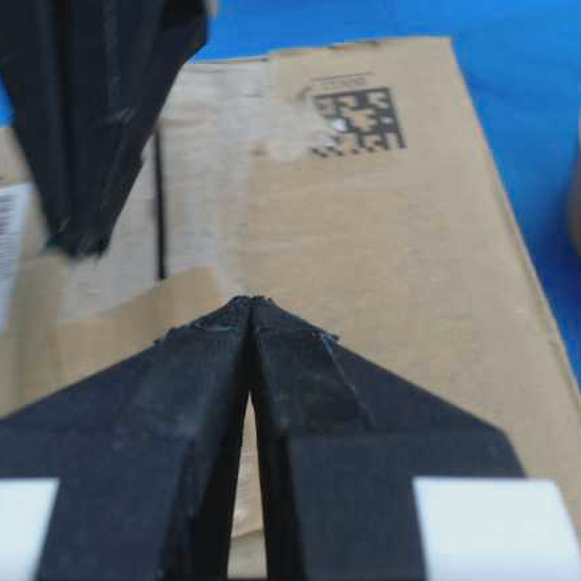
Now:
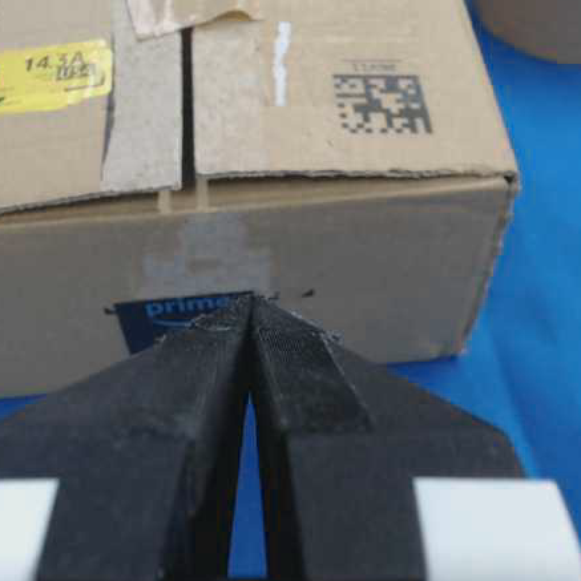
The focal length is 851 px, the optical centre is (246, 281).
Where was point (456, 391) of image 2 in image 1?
out of view
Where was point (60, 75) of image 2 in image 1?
out of view
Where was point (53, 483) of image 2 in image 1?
on the gripper
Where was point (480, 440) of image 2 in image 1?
on the gripper
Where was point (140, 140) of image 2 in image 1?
out of view
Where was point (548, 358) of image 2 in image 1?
out of view
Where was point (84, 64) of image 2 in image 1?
out of view
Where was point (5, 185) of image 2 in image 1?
out of view
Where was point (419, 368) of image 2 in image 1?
out of view
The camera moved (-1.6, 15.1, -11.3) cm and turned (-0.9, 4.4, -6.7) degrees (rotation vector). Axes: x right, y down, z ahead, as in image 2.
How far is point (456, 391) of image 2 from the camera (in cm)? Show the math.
In image 1: out of view, so can't triangulate
Depth by eye ≈ 33.6 cm
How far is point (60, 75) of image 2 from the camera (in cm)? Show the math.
In image 1: out of view, so can't triangulate
Depth by eye ≈ 29.2 cm
